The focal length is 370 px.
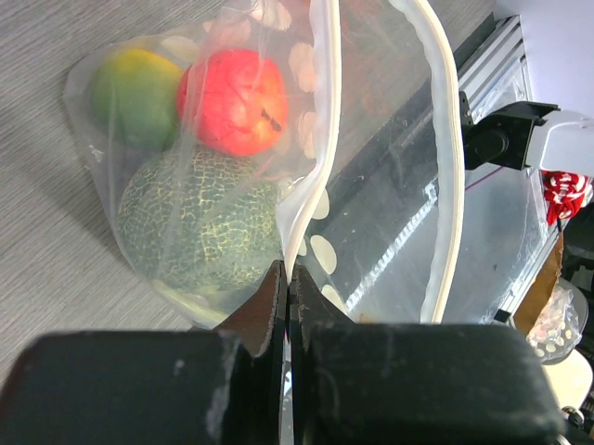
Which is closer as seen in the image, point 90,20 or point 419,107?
point 90,20

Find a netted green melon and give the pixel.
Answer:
(200, 233)

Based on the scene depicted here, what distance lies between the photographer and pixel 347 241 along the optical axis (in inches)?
18.57

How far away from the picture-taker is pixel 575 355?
1348 mm

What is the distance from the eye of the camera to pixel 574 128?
37.9 cm

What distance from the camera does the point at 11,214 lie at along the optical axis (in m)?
0.260

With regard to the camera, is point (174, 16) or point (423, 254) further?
point (423, 254)

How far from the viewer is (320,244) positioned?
0.445 metres

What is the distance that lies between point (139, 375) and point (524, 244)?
0.947 meters

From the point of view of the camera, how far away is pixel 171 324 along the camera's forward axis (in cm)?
34.8

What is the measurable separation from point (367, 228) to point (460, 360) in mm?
463

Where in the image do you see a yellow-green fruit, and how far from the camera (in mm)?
(135, 92), 278 mm

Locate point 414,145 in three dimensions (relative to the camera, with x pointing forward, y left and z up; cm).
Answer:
(51.6, -16.5, 11.3)

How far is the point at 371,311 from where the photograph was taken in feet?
1.730

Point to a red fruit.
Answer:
(231, 101)

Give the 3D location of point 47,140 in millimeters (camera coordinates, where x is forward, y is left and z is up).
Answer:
(264, 183, 62)

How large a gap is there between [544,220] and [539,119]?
56.3 centimetres

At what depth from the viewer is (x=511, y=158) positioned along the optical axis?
1.407 feet

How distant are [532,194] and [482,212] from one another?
217 mm

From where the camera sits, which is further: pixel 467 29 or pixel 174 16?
pixel 467 29

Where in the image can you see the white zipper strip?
(319, 139)
